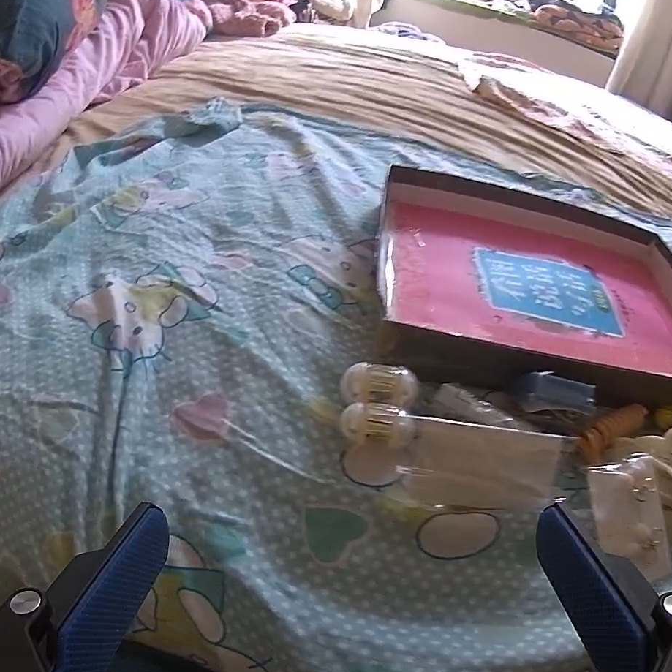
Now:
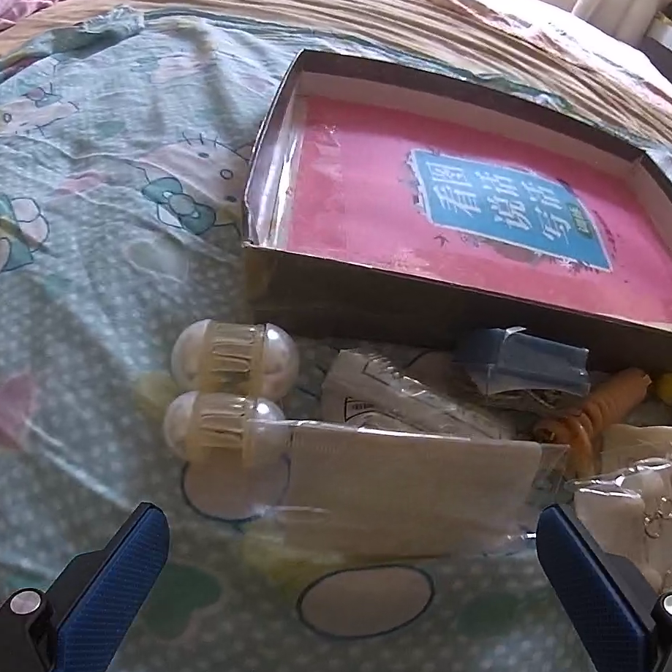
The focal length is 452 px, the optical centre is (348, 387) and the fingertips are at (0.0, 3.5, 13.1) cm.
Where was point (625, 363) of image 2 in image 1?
[629, 400]
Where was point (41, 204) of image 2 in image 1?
[203, 274]
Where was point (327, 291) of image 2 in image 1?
[431, 350]
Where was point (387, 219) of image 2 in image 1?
[460, 303]
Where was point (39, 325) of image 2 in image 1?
[226, 361]
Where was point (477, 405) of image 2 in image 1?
[524, 419]
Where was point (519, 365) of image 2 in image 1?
[548, 394]
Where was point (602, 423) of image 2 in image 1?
[607, 435]
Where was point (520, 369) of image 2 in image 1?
[549, 397]
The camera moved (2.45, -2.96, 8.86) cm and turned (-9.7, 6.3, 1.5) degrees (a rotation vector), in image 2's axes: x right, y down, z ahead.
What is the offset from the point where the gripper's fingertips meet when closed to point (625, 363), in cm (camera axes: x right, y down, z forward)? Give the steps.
Match in image 1: (629, 400)
Lens distortion: too large to triangulate
Depth by eye ≈ 17.7 cm
Right of the camera ≈ 12.6 cm
Down from the camera ≈ -1.1 cm
From the fingertips = (right, down, depth) − fingertips = (12.6, -1.1, 17.7) − (0.0, 3.5, 13.1) = (12.6, -4.6, 4.6) cm
Between the fingers? no
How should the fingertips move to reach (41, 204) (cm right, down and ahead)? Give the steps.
Match in image 1: (203, 274)
Lens distortion: too large to triangulate
Depth by eye ≈ 18.2 cm
Right of the camera ≈ -16.1 cm
Down from the camera ≈ -9.6 cm
From the fingertips = (right, down, depth) − fingertips = (-16.1, -9.6, 18.2) − (0.0, 3.5, 13.1) = (-16.1, -13.1, 5.1) cm
Between the fingers? no
